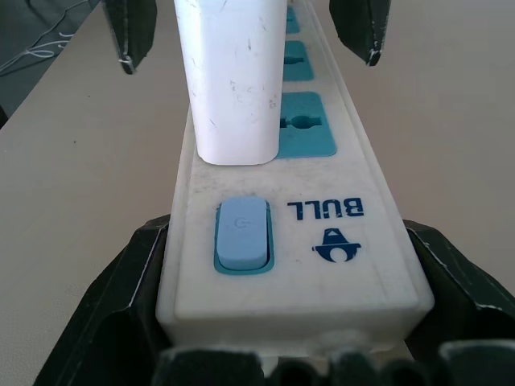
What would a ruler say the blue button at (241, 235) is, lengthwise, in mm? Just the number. 17
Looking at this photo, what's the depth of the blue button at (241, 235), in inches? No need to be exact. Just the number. 3
